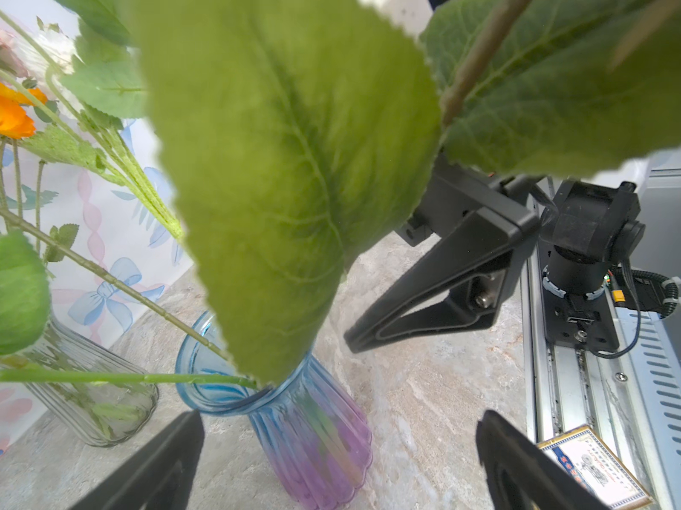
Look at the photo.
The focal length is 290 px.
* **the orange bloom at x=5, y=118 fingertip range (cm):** 38.7
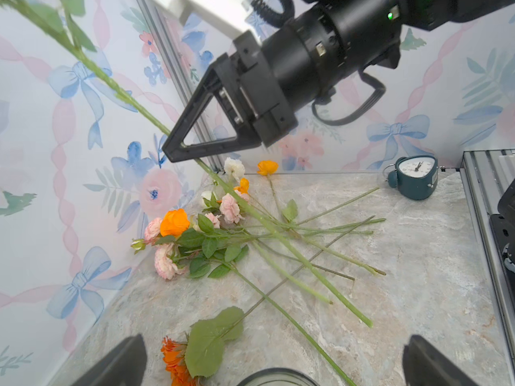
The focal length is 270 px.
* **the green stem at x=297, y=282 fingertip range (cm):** 41.0
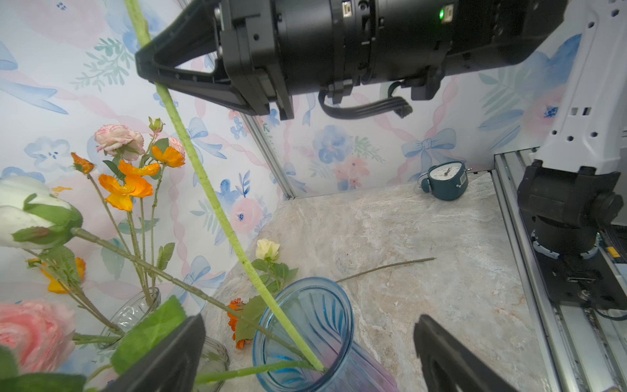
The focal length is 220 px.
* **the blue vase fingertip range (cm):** 15.2
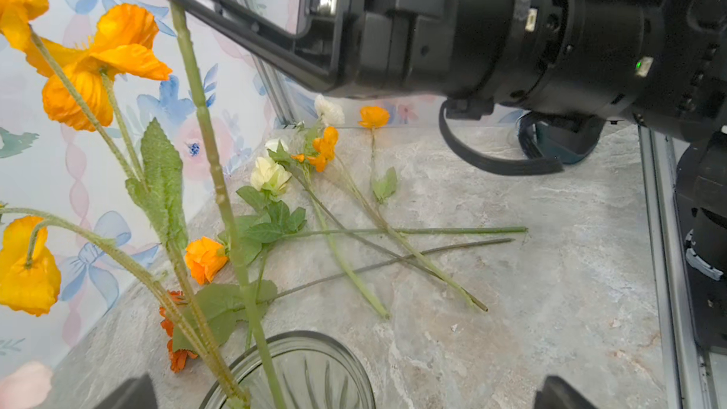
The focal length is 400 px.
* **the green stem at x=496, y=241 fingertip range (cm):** 44.7
